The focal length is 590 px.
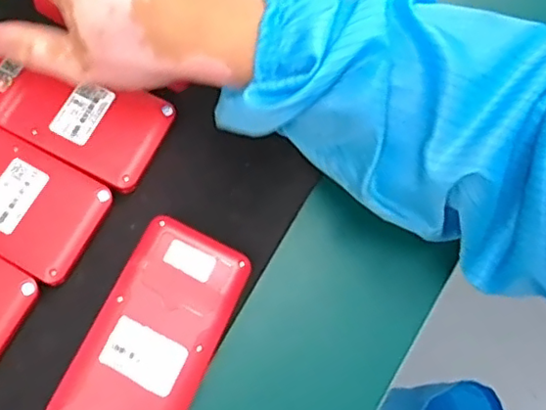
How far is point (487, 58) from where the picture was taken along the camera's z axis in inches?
11.99

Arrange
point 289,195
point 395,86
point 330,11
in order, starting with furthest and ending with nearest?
point 289,195
point 395,86
point 330,11

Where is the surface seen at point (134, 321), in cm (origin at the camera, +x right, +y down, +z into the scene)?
(-7.4, 6.0, 31.0)

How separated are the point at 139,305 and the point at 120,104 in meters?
0.12

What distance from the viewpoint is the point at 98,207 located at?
0.33 meters

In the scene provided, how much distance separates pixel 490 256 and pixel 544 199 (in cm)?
4.6

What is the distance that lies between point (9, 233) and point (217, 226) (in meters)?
0.12

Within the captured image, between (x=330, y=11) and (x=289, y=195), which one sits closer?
(x=330, y=11)

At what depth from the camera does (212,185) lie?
1.170 feet

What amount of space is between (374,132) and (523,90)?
7.4 cm

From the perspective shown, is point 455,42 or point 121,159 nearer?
point 455,42

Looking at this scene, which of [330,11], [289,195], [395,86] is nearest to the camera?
[330,11]

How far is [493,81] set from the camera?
30.5 centimetres

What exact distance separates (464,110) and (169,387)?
7.99 inches

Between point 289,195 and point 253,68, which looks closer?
point 253,68

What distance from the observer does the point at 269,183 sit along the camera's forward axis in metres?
0.36

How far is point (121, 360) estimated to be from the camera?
30.4 centimetres

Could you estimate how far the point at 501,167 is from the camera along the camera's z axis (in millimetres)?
303

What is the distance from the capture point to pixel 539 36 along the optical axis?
12.61 inches

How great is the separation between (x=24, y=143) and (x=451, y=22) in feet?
0.81

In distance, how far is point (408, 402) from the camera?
0.54 m

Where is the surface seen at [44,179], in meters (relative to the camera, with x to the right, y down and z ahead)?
(-0.132, -0.015, 0.325)

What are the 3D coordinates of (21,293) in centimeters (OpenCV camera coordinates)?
(-13.5, 4.6, 30.6)
